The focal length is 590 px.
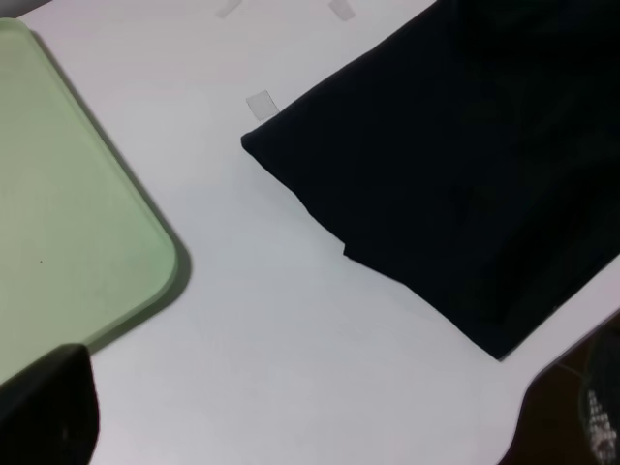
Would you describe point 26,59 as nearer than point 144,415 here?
No

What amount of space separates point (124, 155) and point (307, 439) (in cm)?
26.1

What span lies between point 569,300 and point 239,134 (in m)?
0.266

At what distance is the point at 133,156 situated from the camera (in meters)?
0.467

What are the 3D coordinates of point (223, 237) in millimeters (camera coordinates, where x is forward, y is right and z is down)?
(422, -61, 6)

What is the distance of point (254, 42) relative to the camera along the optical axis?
0.519 meters

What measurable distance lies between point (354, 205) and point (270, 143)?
82 mm

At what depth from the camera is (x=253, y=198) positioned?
1.430 ft

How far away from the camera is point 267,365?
1.218 ft

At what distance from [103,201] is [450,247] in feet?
0.836

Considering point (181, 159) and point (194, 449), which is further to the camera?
point (181, 159)

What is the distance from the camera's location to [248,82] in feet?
1.624

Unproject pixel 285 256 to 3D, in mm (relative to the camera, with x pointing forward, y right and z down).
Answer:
(409, -17, 19)

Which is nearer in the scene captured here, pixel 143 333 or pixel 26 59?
pixel 143 333

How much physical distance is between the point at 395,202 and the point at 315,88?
12.0 centimetres

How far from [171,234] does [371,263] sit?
0.479 feet

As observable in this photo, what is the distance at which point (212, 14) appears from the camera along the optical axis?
0.545 meters

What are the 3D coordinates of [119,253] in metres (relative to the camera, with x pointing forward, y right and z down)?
(0.419, -0.134, 0.017)

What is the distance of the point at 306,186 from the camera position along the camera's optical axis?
1.391 feet

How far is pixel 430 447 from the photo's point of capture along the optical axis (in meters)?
0.338

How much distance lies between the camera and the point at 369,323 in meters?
0.377
